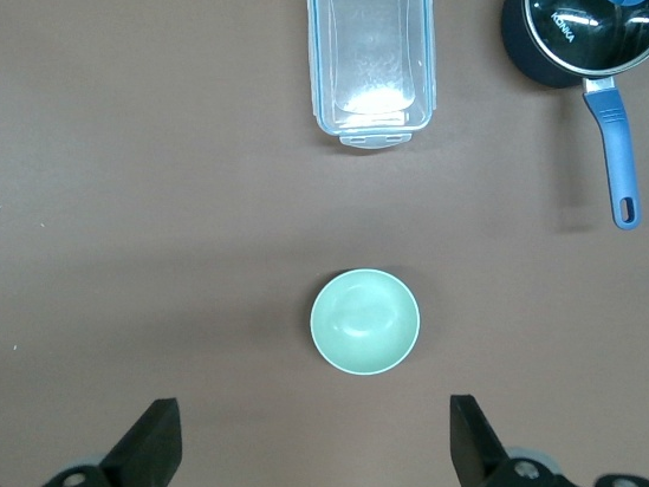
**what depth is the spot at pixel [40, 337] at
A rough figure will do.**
63 cm

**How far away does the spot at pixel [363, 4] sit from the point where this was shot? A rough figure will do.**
50 cm

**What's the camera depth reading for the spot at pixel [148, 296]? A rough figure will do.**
62 cm

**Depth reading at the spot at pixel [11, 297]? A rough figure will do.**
62 cm

